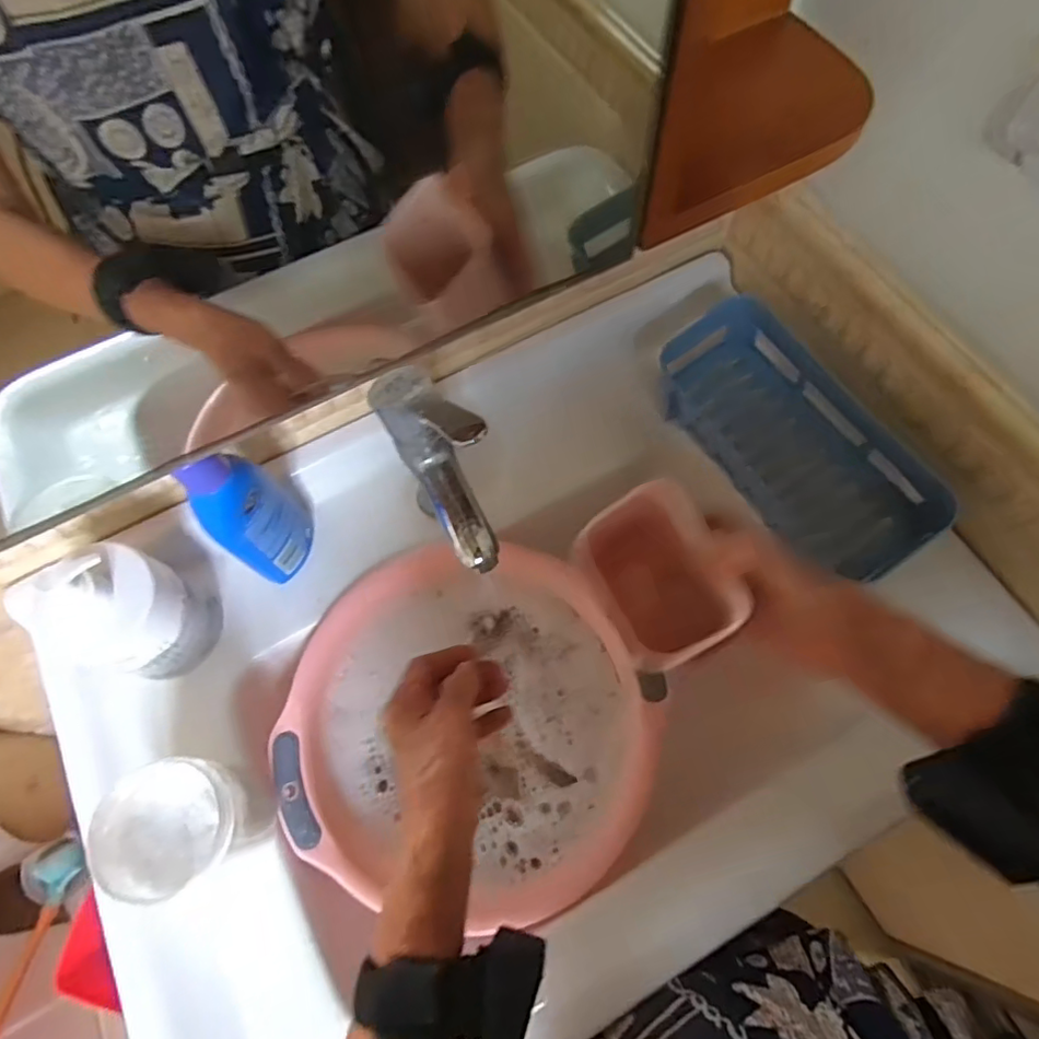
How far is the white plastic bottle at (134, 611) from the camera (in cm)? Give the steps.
Edges: (53, 576), (209, 653)
Real span ≈ 12.7 cm
Span in pixels = sqrt((209 - 53)^2 + (653 - 576)^2) = 174 px
Focal length ≈ 620 px
Distance = focal length * real span / span in pixels = 620 * 12.7 / 174 = 45.3 cm
